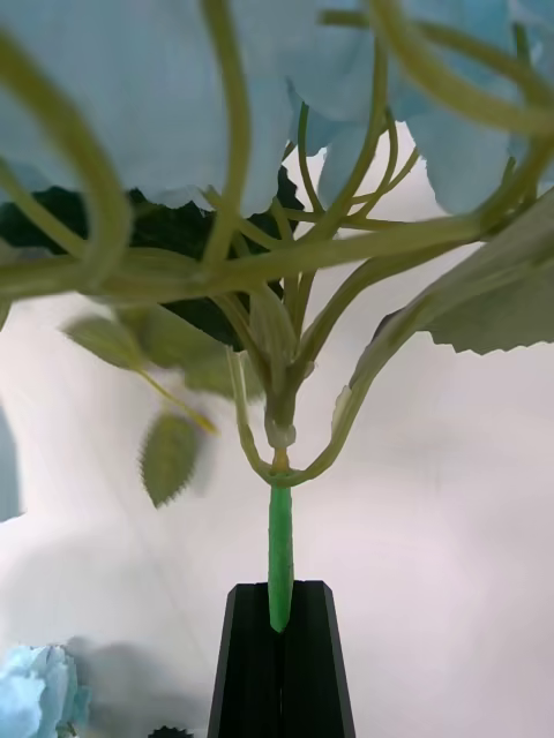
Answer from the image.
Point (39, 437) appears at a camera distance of 262 mm.
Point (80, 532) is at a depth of 259 mm.
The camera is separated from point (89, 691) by 260 mm.
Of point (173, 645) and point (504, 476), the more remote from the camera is point (173, 645).
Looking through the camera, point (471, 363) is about 170 mm away.
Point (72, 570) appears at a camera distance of 266 mm.
